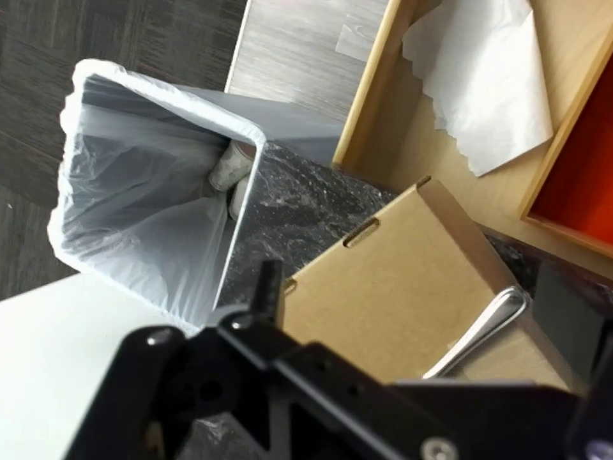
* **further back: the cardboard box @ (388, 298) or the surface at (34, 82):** The surface at (34, 82).
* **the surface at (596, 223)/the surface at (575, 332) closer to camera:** The surface at (575, 332).
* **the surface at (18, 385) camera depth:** 91.5 cm.
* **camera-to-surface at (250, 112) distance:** 81.5 cm.
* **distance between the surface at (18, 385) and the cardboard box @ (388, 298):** 84.8 cm.
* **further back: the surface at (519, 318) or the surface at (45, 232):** The surface at (45, 232).
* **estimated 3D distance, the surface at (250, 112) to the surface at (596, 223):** 55.4 cm.
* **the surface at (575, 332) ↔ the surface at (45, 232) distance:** 214.2 cm.
